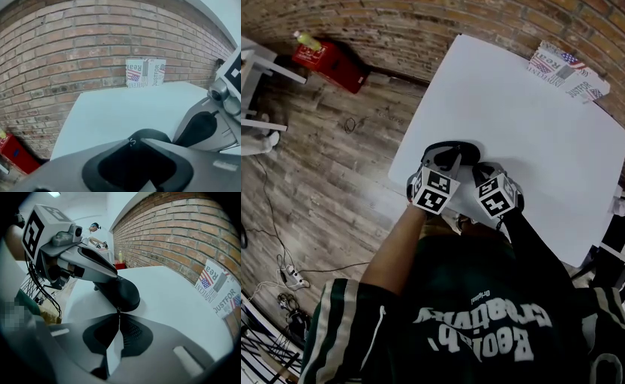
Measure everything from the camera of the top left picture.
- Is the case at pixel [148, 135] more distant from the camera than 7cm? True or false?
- True.
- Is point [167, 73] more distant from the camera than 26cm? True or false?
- True.
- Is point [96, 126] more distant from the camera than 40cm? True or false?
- False.
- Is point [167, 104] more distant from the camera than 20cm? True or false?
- True.
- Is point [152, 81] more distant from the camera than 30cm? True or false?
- True.
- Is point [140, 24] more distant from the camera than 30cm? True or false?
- True.
